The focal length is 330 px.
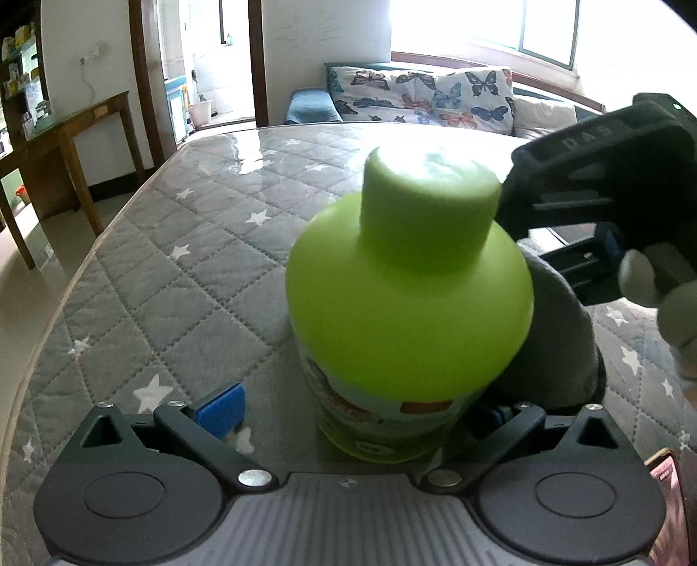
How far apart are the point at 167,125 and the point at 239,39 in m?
1.98

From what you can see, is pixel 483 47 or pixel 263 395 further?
pixel 483 47

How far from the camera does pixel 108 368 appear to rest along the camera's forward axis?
8.64 inches

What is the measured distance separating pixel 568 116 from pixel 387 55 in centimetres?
157.4

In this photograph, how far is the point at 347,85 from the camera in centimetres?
173.9

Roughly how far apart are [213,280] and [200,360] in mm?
90

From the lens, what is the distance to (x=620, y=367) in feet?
0.74

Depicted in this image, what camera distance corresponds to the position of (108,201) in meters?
2.24

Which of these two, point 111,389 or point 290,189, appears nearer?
point 111,389

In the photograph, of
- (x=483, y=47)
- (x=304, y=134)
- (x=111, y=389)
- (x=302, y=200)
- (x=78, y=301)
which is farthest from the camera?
(x=483, y=47)

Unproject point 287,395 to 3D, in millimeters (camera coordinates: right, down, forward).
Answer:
(-45, 54, 214)

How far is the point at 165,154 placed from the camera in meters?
2.25

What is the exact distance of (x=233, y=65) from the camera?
10.571ft

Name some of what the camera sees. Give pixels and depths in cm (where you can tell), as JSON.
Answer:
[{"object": "glossy grey star-quilted table cover", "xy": [183, 243], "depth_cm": 33.1}, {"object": "blown-out white window", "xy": [479, 26]}, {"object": "lime-green plastic bottle", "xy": [409, 287]}]

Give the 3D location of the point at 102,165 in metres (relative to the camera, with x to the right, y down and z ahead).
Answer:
(-2.191, -1.291, 2.031)

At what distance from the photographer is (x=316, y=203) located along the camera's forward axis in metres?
0.37

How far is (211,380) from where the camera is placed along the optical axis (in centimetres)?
21.8

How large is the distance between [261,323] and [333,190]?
220 millimetres
